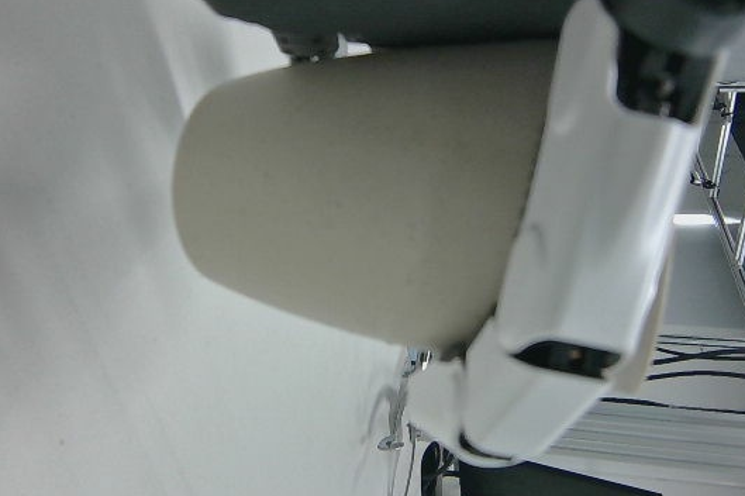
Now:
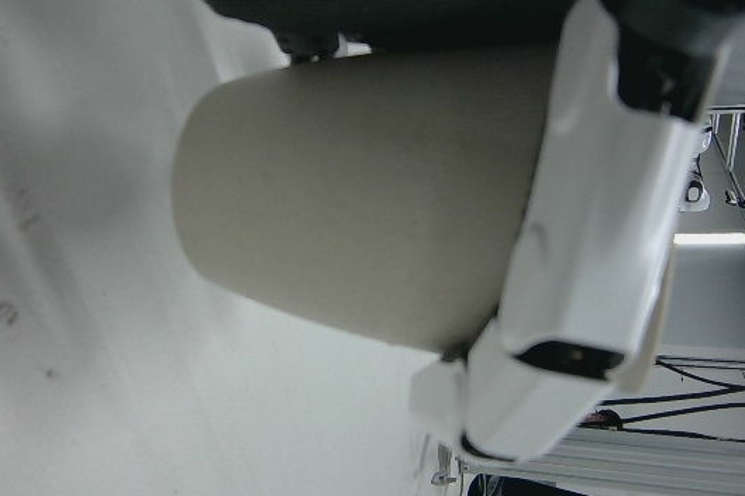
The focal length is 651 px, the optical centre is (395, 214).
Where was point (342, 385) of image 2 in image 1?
[277, 341]
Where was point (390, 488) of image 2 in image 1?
[334, 452]
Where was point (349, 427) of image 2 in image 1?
[285, 386]
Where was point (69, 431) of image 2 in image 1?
out of view
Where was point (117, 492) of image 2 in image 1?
out of view
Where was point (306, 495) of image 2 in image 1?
[230, 455]
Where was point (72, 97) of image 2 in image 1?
out of view
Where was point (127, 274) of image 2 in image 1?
out of view
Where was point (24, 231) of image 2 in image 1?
out of view
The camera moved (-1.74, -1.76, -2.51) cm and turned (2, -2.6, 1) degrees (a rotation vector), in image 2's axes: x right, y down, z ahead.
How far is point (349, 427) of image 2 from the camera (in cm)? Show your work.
In image 1: (285, 386)
Lens distortion: small
With the camera's turn undone = (285, 386) rotated by (-2, 2.6, -1) degrees = (317, 411)
Disparity in x = 317 − 349 = -32 px
Pixels from centre = 317 − 395 = -78 px
Depth = (focal length × move right − pixels from centre × move ahead) / disparity = (651 × (-1.74) − (-78) × (-2.51)) / (-32) = (-1132.74 − 195.78) / (-32) = -1328.52 / (-32) = 41.5 cm
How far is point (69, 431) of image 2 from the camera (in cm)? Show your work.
In image 1: out of view, so can't triangulate
Depth ≈ 18.0 cm
